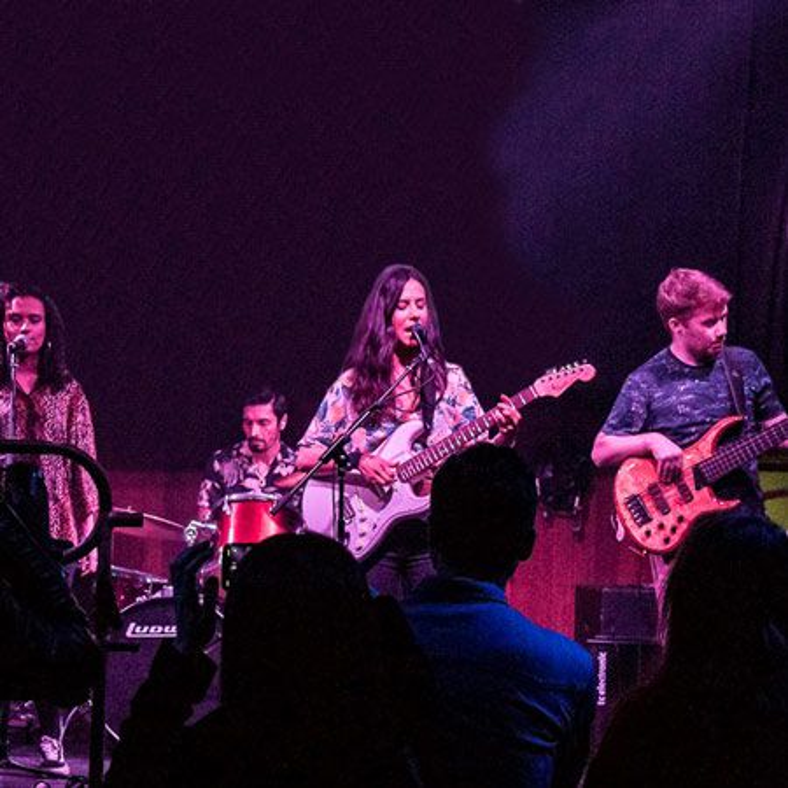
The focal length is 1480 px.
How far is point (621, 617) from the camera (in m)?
6.914
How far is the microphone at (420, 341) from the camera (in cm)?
620.1
